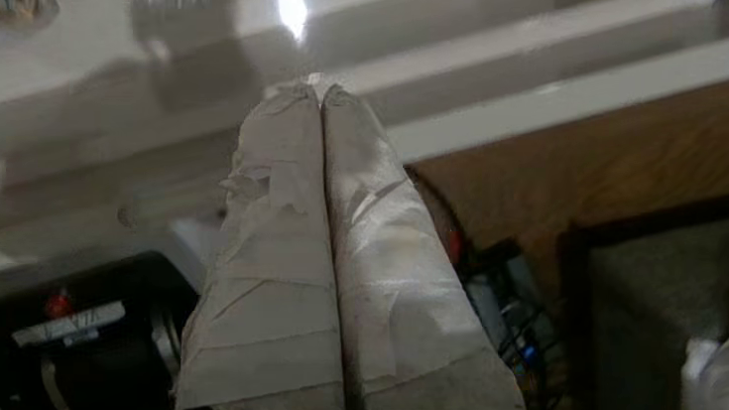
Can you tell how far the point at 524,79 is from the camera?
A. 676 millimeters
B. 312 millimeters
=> B
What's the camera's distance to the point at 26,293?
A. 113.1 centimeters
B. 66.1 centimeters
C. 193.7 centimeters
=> B
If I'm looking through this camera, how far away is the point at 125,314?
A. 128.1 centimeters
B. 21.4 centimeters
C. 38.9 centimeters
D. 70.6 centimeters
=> D
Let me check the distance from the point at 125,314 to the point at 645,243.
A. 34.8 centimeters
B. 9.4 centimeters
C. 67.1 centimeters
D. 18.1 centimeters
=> C
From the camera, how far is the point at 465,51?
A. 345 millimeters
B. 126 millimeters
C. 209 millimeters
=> A
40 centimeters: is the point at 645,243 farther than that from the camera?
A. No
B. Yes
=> B
